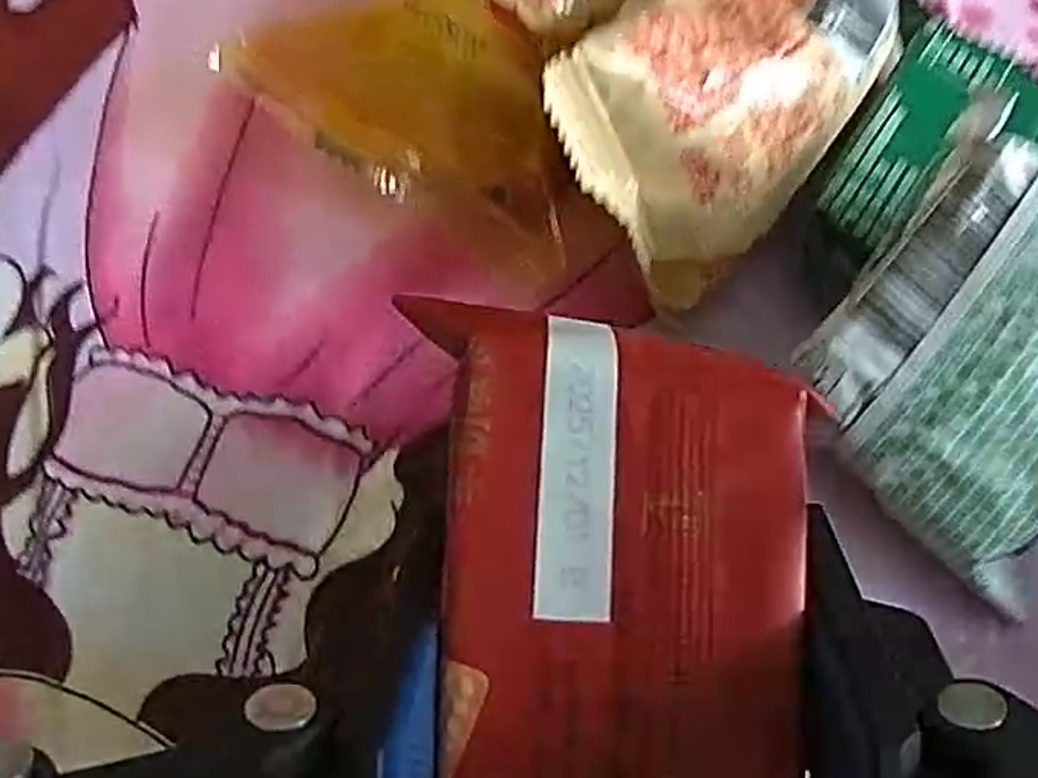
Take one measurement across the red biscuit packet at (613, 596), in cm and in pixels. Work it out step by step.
True size ≈ 4.0 cm
Edge pixels: (443, 599), (803, 593)
Size in the image = √((803 − 443)² + (599 − 593)²) = 360 px
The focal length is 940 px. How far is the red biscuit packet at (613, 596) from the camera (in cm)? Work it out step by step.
Distance = focal length × true size / size in the image = 940 × 4.0 / 360 = 10.4 cm
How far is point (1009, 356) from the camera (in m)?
0.137
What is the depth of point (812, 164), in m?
0.169
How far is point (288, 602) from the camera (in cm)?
14.6
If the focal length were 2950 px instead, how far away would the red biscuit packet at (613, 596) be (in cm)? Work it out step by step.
Distance = focal length × true size / size in the image = 2950 × 4.0 / 360 = 32.8 cm
